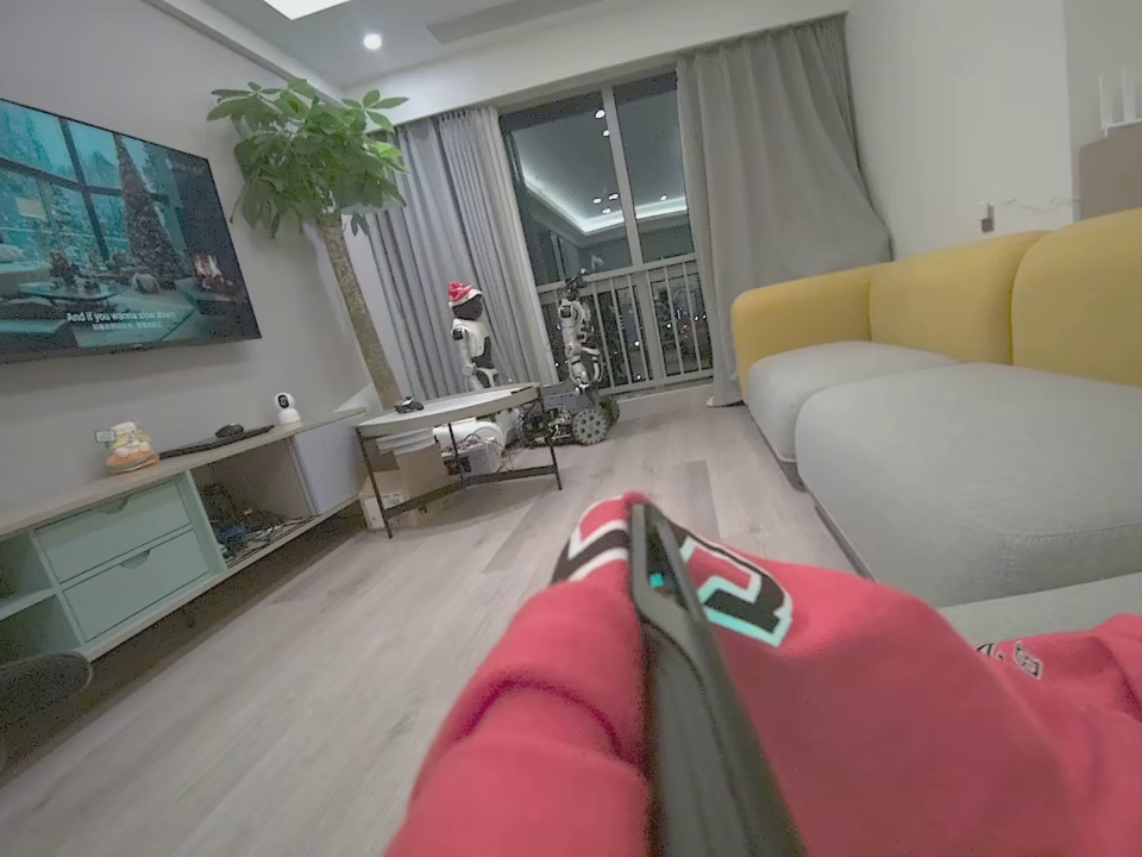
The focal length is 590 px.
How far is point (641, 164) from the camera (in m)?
3.928
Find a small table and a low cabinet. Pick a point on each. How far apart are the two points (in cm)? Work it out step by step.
Small table: pixel (455, 412), depth ≈ 223.1 cm
Low cabinet: pixel (101, 525), depth ≈ 148.1 cm
Offset across the image ≈ 76.3 cm
Depth offset = 223.1 − 148.1 = 75.0 cm
Distance = √(offset across the image² + depth offset²) = √(76.3² + 75.0²) = 107.0 cm
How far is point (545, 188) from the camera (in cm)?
404.7
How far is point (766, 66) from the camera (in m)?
3.380
